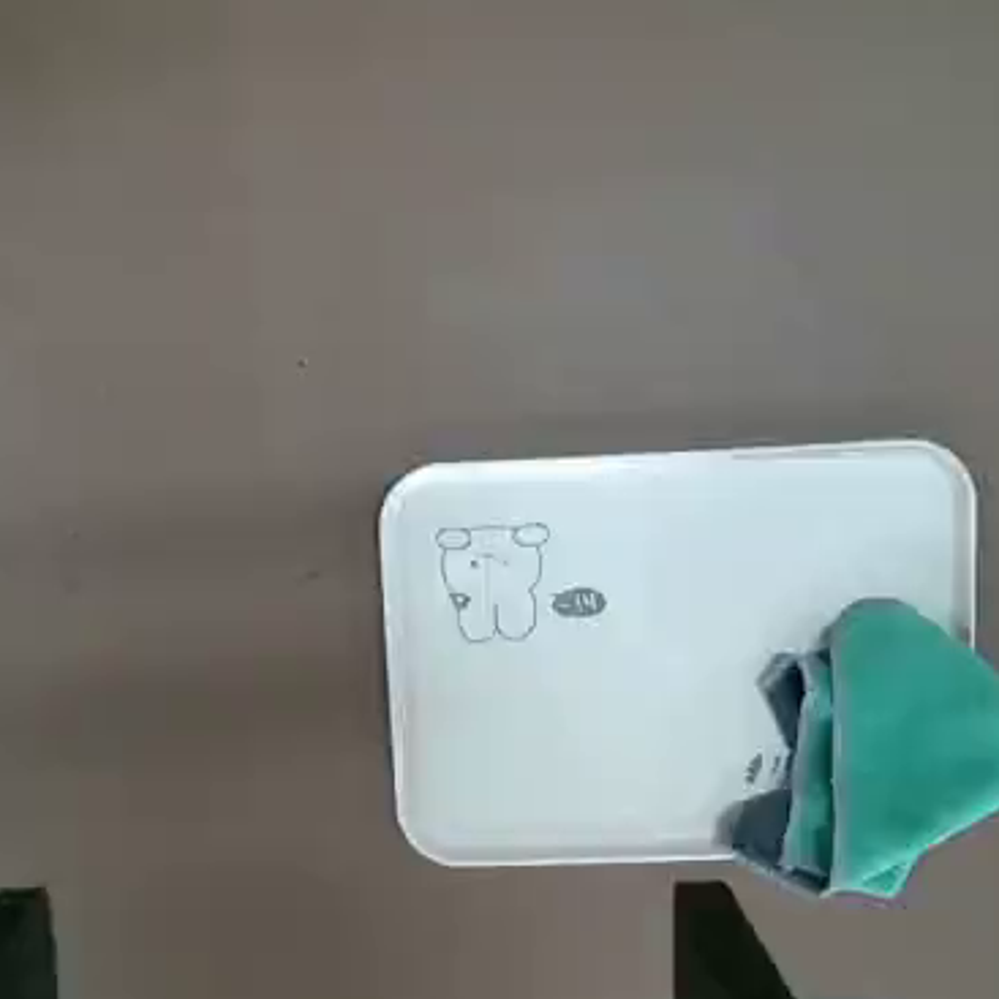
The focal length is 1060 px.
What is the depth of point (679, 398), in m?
0.548
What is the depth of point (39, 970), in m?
0.138
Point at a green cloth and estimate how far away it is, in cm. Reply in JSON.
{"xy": [913, 747], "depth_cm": 51.6}
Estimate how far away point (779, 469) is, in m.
0.547
